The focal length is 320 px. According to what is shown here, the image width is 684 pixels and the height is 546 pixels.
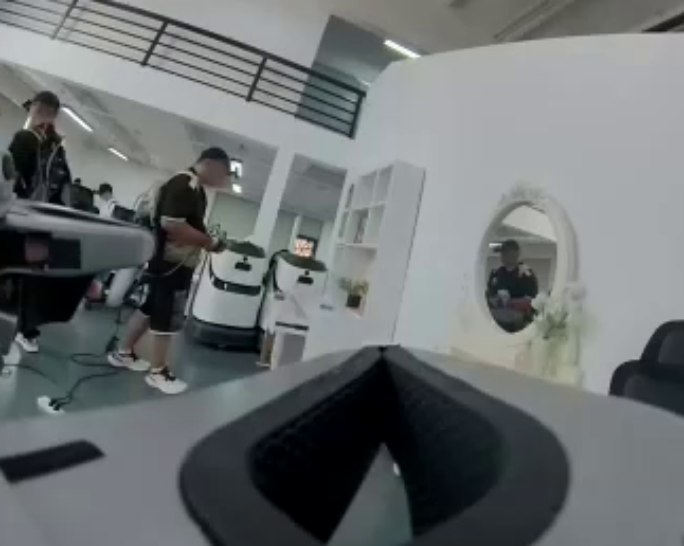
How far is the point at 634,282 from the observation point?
767 mm

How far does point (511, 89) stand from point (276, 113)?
128.30 inches

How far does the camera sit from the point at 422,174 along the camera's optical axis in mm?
2135

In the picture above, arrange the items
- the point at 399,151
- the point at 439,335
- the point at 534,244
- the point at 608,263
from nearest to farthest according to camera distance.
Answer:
the point at 608,263
the point at 534,244
the point at 439,335
the point at 399,151

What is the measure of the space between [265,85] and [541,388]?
184.41 inches

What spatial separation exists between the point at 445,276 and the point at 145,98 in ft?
13.77

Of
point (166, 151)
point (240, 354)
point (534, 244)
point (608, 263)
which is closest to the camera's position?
point (608, 263)

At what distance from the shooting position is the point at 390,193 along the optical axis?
2071 millimetres

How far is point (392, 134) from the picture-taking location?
2839 mm

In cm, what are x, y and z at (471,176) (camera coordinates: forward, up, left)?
(162.6, 52.2, -72.5)

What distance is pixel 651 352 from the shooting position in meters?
0.63

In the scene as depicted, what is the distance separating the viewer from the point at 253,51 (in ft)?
12.08

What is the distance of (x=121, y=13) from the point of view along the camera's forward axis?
311.2 centimetres

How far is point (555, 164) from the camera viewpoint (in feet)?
3.56

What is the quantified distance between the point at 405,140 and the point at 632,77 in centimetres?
195.4

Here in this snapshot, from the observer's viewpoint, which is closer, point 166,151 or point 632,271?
point 632,271

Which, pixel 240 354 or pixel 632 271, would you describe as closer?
pixel 632 271

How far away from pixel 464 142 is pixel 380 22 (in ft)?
12.80

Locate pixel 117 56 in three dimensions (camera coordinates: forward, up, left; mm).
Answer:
(3195, 2670, 3145)

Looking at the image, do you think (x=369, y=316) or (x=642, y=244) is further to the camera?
(x=369, y=316)

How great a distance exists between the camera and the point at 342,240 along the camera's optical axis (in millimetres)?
2722

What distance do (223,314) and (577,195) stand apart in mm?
2910

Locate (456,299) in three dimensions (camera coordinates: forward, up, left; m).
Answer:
(1.590, -0.150, -0.579)
